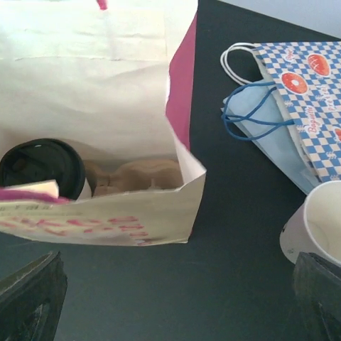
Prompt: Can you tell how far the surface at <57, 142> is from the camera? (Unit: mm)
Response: 292

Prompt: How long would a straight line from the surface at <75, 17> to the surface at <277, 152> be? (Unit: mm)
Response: 327

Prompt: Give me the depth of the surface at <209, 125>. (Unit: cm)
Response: 44.7

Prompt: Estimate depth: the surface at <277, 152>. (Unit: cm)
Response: 41.2

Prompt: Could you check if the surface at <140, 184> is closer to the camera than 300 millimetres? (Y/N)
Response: N.

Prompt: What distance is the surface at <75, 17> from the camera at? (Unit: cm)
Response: 18.2

